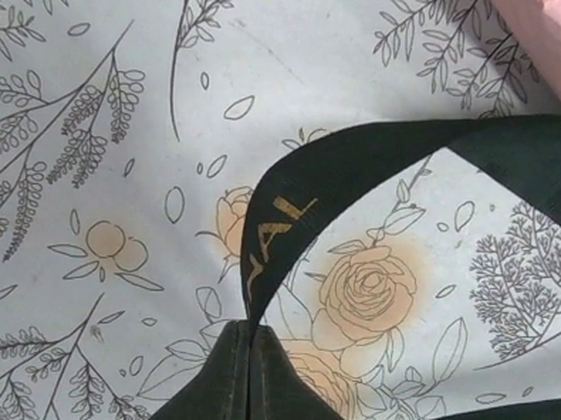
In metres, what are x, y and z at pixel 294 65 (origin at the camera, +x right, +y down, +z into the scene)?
(0.003, -0.037, 0.160)

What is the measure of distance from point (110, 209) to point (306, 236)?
0.174 feet

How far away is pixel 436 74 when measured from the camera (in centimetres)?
16.3

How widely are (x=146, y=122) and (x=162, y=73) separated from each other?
13 millimetres

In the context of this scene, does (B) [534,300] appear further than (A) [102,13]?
Yes

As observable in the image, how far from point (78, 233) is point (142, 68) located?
0.047 metres

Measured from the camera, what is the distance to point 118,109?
0.523 feet

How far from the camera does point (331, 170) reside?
0.530ft

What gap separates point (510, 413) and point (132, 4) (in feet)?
0.506

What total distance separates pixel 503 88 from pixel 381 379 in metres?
0.087

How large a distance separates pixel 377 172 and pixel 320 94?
25 mm

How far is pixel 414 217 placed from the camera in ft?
0.555

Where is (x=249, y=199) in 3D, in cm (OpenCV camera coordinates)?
(-0.9, -0.3, 16.5)

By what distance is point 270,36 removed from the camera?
0.158 metres

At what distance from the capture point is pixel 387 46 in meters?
0.161

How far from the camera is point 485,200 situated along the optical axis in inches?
6.67

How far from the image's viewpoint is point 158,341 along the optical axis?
0.171 m

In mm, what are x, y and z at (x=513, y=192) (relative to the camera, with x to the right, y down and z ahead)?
(64, -5, 169)

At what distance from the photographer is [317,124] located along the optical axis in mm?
163

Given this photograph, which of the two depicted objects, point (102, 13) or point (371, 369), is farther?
point (371, 369)
